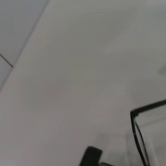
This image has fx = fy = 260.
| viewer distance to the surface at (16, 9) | 49.1 centimetres |
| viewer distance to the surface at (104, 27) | 46.2 centimetres |
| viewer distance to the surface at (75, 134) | 36.3 centimetres |
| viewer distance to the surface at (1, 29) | 46.1 centimetres |
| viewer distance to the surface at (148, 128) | 33.0 centimetres |
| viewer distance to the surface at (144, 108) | 34.5 centimetres |
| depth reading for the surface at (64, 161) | 34.7 centimetres |
